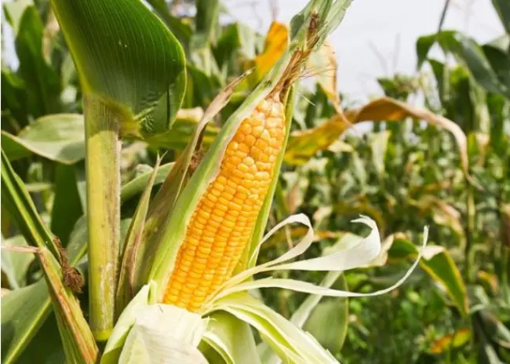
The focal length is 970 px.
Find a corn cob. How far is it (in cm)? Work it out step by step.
Pixel: (227, 209)
Edge pixels: (182, 306), (278, 100)
Size in pixels = sqrt((278 - 182)**2 + (306 - 100)**2) = 227 px
True size ~ 17.6 cm
Distance = focal length * true size / size in pixels = 970 * 17.6 / 227 = 75.2 cm
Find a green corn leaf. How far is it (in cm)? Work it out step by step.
Pixel: (134, 245)
Edge pixels: (118, 313), (158, 158)
Size in pixels = sqrt((158 - 118)**2 + (313 - 158)**2) = 160 px
True size ~ 12.3 cm
Distance = focal length * true size / size in pixels = 970 * 12.3 / 160 = 74.6 cm
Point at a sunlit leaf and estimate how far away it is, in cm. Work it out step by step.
Pixel: (413, 111)
Edge pixels: (350, 110), (466, 140)
Size in pixels = sqrt((466 - 350)**2 + (140 - 110)**2) = 120 px
True size ~ 15.2 cm
Distance = focal length * true size / size in pixels = 970 * 15.2 / 120 = 122.9 cm
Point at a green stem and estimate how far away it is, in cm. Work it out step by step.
Pixel: (102, 210)
Edge pixels: (102, 100), (104, 340)
Size in pixels = sqrt((104 - 102)**2 + (340 - 100)**2) = 240 px
True size ~ 17.9 cm
Distance = focal length * true size / size in pixels = 970 * 17.9 / 240 = 72.3 cm
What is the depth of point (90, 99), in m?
0.725
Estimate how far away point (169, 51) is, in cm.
72.1
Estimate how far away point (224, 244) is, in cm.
76.5
